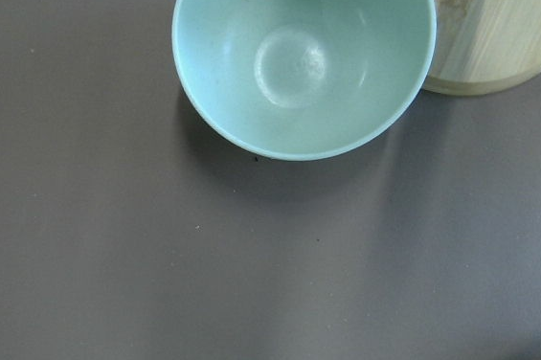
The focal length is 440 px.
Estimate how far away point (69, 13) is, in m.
0.297
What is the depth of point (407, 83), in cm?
22.9
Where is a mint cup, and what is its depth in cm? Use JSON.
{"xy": [300, 73], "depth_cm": 27.8}
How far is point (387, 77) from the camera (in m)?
0.245
